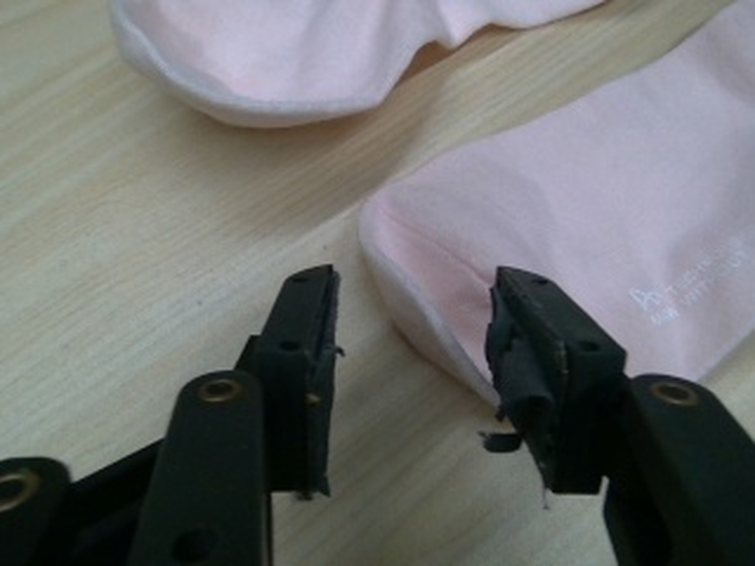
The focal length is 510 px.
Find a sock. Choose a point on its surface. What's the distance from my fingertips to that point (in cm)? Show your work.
Where the fingertips would meet: at (414, 317), depth ≈ 11.4 cm
Sock: at (673, 194), depth ≈ 13.8 cm
Forward = object depth - fingertip depth = 13.8 - 11.4 = 2.4 cm
Right of the fingertips ≈ 7.2 cm
Down from the fingertips ≈ -3.2 cm
Distance = √(forward² + right² + down²) = √(2.4² + 7.2² + (-3.2)²) = 8.2 cm
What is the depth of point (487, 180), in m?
0.125
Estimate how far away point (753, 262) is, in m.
0.131
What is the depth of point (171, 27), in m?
0.154
